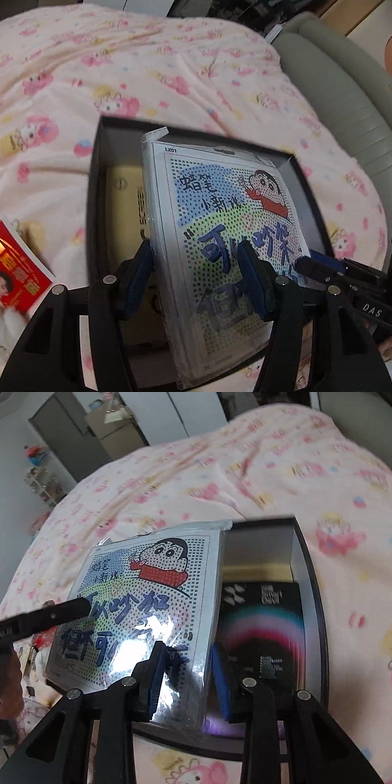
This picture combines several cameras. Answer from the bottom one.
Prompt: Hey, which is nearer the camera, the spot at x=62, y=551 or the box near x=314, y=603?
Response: The box near x=314, y=603

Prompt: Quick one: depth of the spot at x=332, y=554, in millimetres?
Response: 214 mm

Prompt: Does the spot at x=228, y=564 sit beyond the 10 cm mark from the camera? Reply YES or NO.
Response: YES

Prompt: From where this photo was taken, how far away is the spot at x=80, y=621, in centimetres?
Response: 15.8 cm

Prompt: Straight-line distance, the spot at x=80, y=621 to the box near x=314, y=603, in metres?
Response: 0.220 m

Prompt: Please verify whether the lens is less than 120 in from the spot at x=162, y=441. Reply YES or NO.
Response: YES

